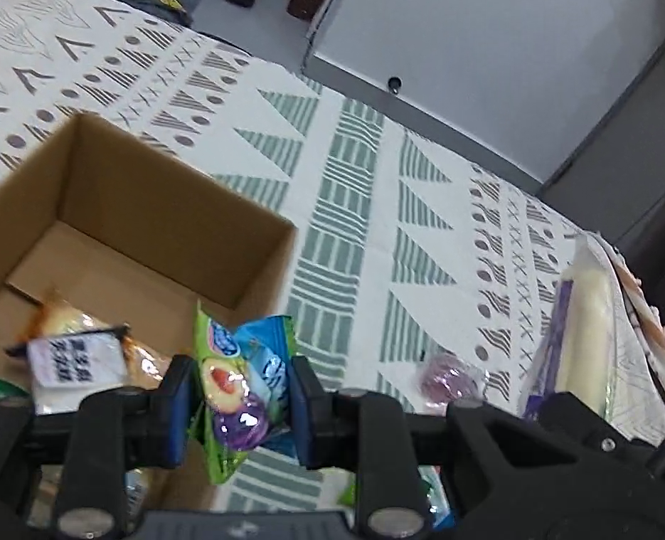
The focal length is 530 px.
**How far off is the point at (x=115, y=228) from whoever took this picture? Tell me briefly.**
The point at (x=115, y=228) sits about 32.5 centimetres away.

**Is the distance from the camera to the point at (x=96, y=157) greater than the distance to the point at (x=582, y=482)? Return a boolean.**
True

**what depth is the point at (x=176, y=103) at
Tell me briefly.**
About 48.9 centimetres from the camera.

**What's the depth to the point at (x=43, y=309)? Tell me briefly.**
I'd say 26.2 centimetres.

**How far from the camera would you say the point at (x=564, y=132) is? Tell me briefly.**
Close to 159.6 centimetres.

**The point at (x=279, y=53) is how far from the camera? Tell me briefly.**
That's 156.8 centimetres.

